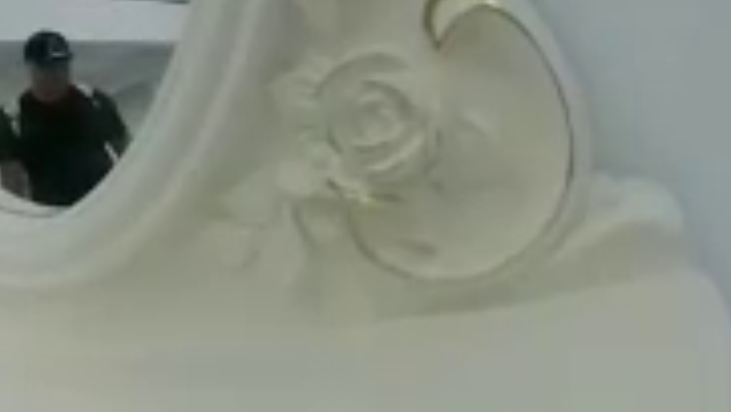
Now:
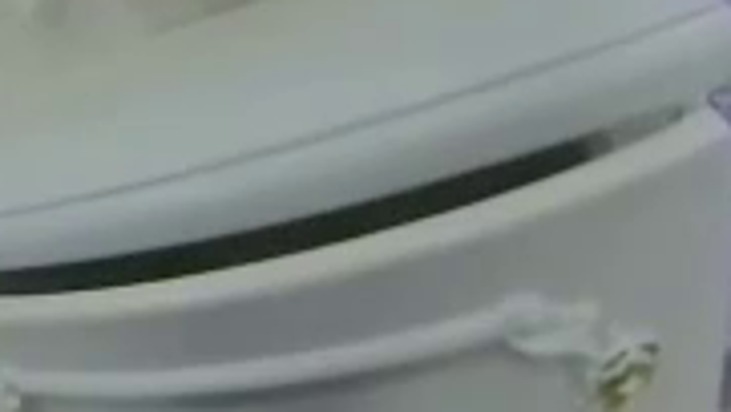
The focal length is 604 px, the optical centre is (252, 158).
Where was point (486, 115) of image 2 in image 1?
out of view
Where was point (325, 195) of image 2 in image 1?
out of view
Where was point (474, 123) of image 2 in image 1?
out of view
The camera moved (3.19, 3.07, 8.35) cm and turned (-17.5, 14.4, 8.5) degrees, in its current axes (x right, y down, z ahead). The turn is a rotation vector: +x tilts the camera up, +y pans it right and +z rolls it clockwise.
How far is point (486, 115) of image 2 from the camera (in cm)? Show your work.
Same point in image 1: out of view, so can't triangulate
Estimated depth ≈ 8.6 cm
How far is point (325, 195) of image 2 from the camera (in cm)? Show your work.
Same point in image 1: out of view, so can't triangulate
Estimated depth ≈ 9.4 cm
